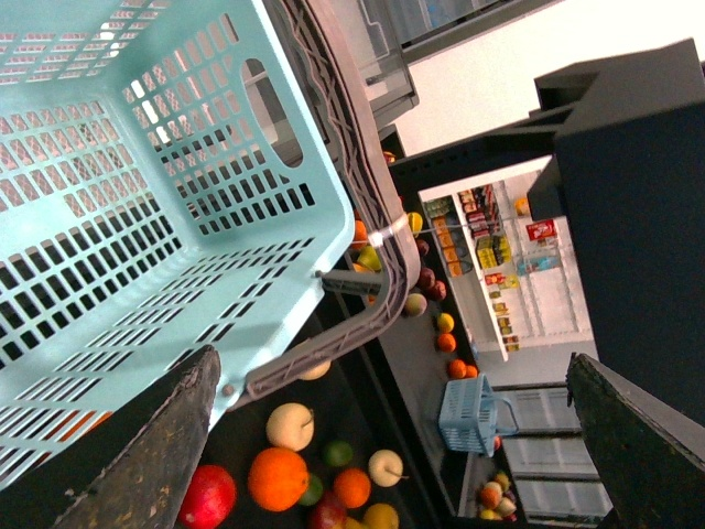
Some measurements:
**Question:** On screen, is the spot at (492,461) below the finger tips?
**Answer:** Yes

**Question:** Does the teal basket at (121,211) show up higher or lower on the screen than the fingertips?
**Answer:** Higher

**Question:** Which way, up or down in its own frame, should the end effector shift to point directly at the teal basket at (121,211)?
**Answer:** Down

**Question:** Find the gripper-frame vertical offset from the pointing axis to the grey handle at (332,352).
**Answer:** 3.9 inches down

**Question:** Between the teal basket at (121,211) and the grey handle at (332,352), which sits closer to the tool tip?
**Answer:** The grey handle

